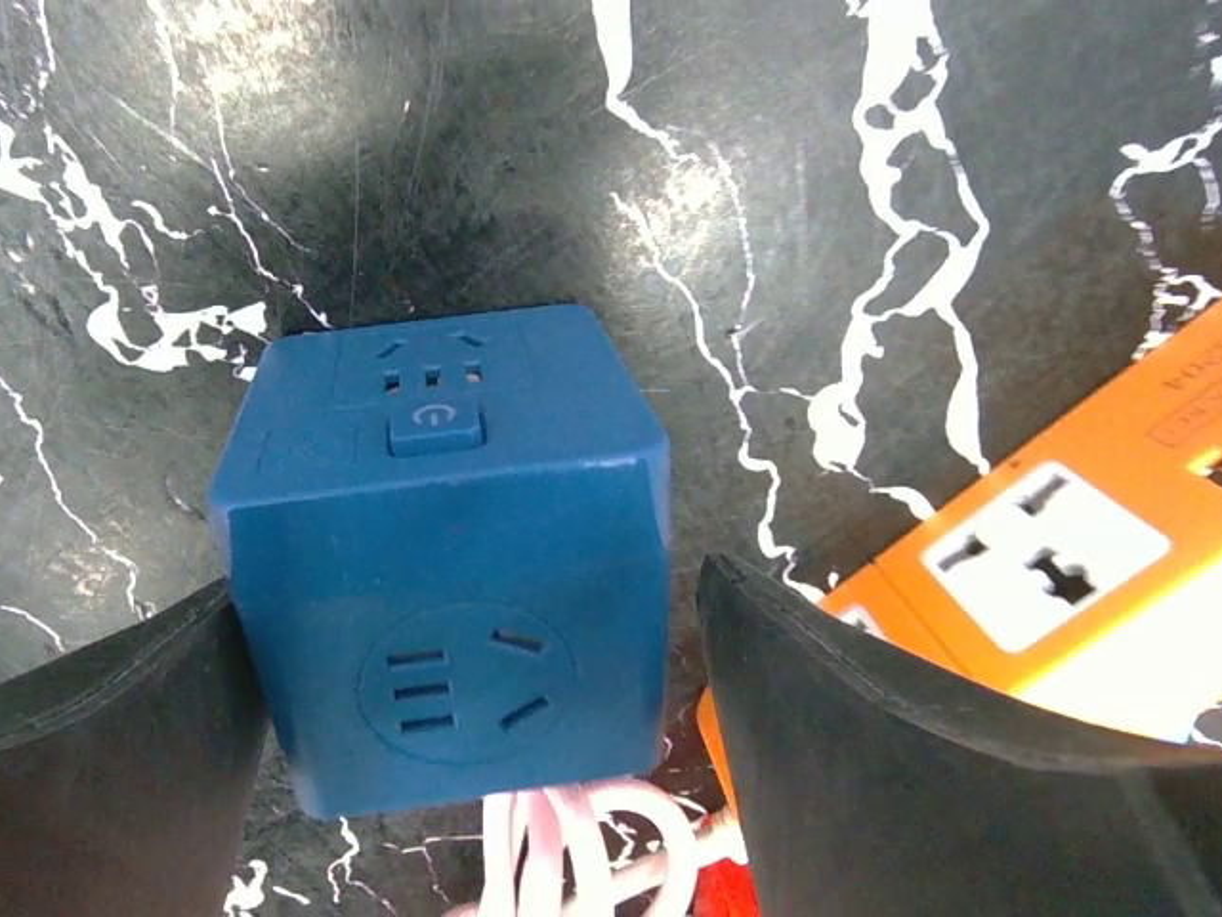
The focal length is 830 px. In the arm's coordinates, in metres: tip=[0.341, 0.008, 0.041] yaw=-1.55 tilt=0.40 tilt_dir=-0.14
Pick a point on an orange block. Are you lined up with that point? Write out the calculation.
Orange block: at (1106, 554)
Spot straight below the gripper: (493, 572)
Gap right in the image ≈ 0.113 m
Gap up in the image ≈ 0.002 m
Image right, in the arm's axes = (cos(yaw), sin(yaw)) = (cos(-1.55), sin(-1.55)) = (0.021, -1.000)
Image up, in the arm's axes = (-sin(yaw), cos(yaw)) = (1.000, 0.021)
Move = gap right · image right + gap up · image up = 0.113 · (0.021, -1.000) + 0.002 · (1.000, 0.021) = (0.004, -0.113) m
Goal = tip + move = (0.341, 0.008) + (0.004, -0.113) = (0.345, -0.105) m
Length of the move = √(0.004² + (-0.113)²) = 0.113 m
Lined up (within 0.02 m)? 0.113 ≥ 0.02, so no
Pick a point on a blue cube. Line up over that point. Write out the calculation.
Blue cube: at (447, 574)
Spot straight below the gripper: (493, 572)
Gap right in the image ≈ -0.008 m
Gap up in the image ≈ 0.024 m
Image right, in the arm's axes = (cos(yaw), sin(yaw)) = (cos(-1.55), sin(-1.55)) = (0.021, -1.000)
Image up, in the arm's axes = (-sin(yaw), cos(yaw)) = (1.000, 0.021)
Move = gap right · image right + gap up · image up = -0.008 · (0.021, -1.000) + 0.024 · (1.000, 0.021) = (0.024, 0.009) m
Goal = tip + move = (0.341, 0.008) + (0.024, 0.009) = (0.365, 0.017) m
Length of the move = √(0.024² + 0.009²) = 0.026 m
Lined up already (within 0.02 m)? 0.026 ≥ 0.02, so no
